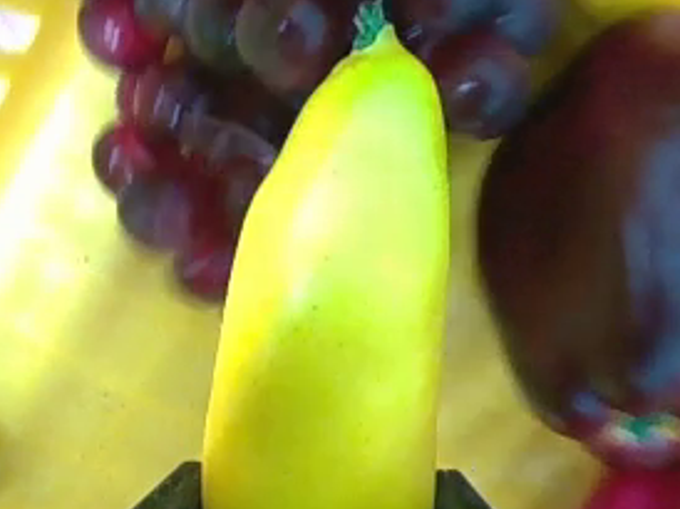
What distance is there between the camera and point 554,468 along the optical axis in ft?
0.764

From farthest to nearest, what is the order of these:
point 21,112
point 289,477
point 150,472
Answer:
point 150,472, point 21,112, point 289,477

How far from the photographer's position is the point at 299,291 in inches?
4.08

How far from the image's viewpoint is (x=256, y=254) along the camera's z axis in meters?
0.108

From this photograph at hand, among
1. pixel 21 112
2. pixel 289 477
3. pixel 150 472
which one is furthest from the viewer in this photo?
pixel 150 472

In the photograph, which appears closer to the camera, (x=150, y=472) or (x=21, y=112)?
(x=21, y=112)

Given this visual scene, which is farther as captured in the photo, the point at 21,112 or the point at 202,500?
the point at 21,112

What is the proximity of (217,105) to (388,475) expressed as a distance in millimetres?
90

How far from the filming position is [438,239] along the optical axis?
111mm

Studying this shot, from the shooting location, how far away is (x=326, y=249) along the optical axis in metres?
0.104

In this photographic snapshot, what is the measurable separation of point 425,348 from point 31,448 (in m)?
0.161

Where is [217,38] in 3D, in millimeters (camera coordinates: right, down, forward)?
(-20, -36, 167)

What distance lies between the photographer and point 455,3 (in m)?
0.161

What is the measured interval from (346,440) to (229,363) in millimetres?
16

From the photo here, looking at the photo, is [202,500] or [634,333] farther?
[634,333]

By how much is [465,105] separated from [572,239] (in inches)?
1.43

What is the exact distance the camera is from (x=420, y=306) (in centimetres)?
10.9

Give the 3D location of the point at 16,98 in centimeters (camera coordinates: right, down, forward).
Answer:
(-7.0, -3.3, 21.6)

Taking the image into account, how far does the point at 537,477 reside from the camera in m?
0.234

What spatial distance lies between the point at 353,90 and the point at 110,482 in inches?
6.51

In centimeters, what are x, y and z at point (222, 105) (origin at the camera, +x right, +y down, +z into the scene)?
(-2.1, -2.6, 17.7)

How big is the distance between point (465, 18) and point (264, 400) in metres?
0.084

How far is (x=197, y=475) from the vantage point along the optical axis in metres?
0.138
